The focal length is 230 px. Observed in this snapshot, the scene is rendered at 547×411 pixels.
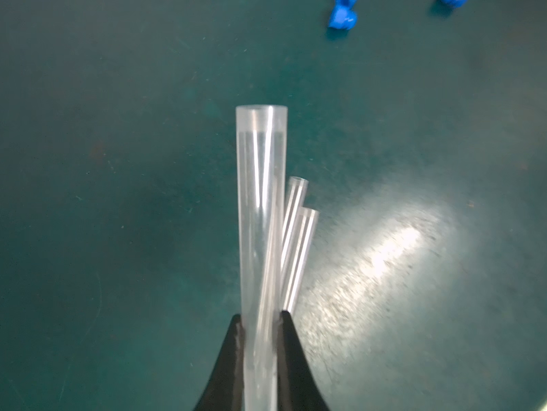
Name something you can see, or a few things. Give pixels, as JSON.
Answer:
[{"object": "transparent tube", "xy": [258, 213]}]

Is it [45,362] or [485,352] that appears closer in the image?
[45,362]

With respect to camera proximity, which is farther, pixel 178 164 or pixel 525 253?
pixel 525 253

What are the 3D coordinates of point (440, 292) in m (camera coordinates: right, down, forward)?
(0.147, 0.072, 0.218)

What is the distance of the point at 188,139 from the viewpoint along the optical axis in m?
0.20

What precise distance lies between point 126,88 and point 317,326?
0.26 meters

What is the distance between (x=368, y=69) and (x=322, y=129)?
2.74 inches

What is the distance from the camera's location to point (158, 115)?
20.1cm

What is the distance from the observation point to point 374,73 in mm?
219

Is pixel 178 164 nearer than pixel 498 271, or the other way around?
pixel 178 164

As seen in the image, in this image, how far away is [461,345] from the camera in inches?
8.58

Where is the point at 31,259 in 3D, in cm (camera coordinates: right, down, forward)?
(-21.4, 4.5, 18.8)

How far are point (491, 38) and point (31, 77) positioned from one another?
432 mm

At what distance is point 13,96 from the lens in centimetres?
19.0

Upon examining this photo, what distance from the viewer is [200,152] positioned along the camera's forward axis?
0.667ft

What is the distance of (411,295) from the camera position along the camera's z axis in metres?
0.21

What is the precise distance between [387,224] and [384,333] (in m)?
0.09

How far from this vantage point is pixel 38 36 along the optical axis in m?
0.19
